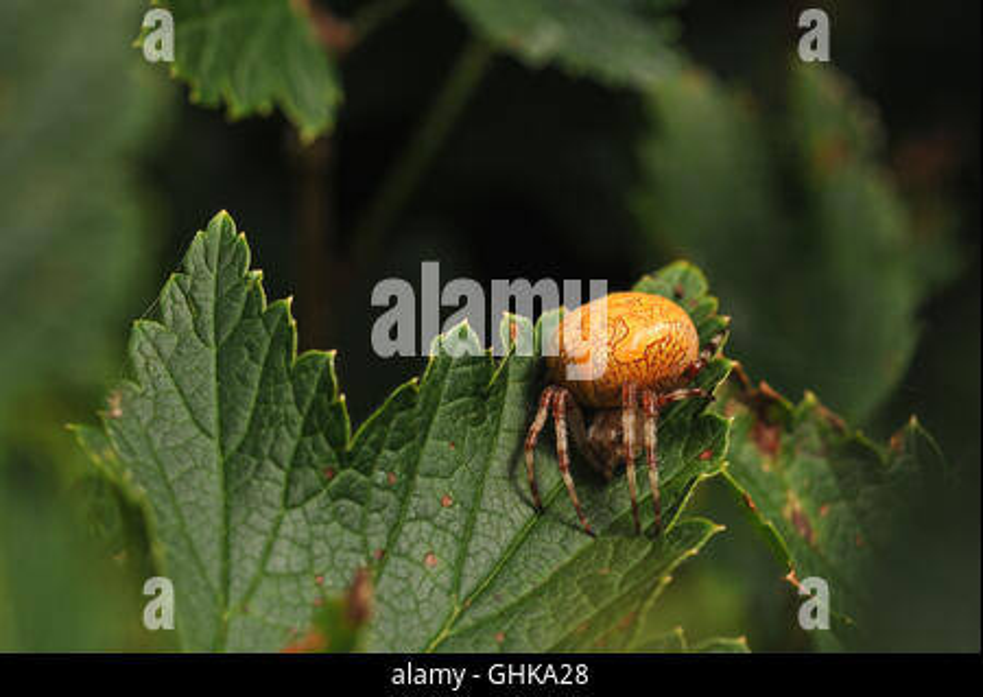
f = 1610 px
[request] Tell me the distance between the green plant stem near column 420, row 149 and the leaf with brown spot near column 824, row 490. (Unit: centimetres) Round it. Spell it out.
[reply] Eight centimetres.
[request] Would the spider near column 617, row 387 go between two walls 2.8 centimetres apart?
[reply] Yes.
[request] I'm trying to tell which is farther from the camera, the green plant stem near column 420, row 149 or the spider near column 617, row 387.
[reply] The green plant stem.
